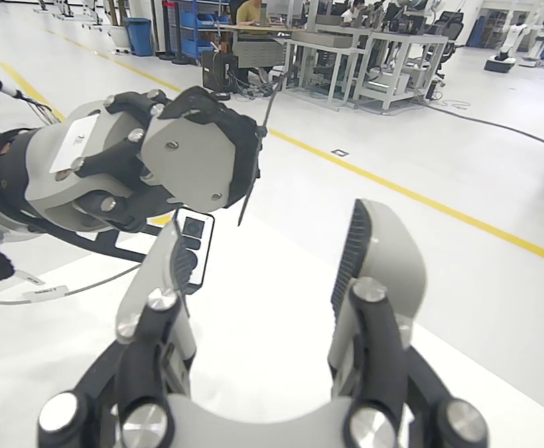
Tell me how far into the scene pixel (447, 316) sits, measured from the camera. 4.3 ft, roughly.
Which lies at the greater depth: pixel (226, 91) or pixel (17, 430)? It's pixel (226, 91).
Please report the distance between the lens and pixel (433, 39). Maybe 11.2 ft.
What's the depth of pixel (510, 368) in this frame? Pixel (510, 368) sits about 3.8 ft away.
